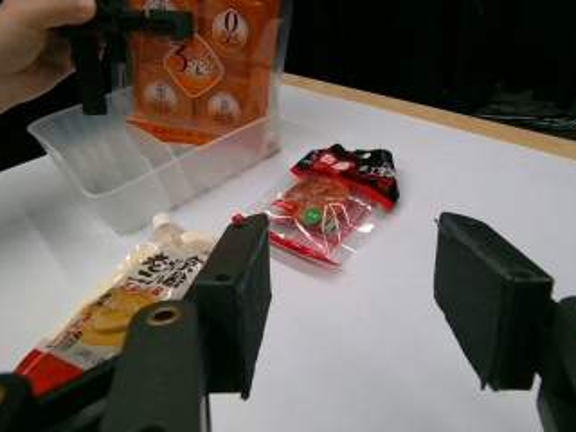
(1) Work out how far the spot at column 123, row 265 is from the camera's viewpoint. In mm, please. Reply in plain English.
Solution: Looks like 344mm.
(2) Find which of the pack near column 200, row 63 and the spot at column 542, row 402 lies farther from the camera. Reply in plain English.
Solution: The pack near column 200, row 63 is further away.
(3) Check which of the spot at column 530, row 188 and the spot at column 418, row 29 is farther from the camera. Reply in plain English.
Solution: The spot at column 418, row 29 lies farther out.
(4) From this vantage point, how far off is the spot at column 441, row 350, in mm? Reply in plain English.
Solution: Roughly 234mm from the viewpoint.
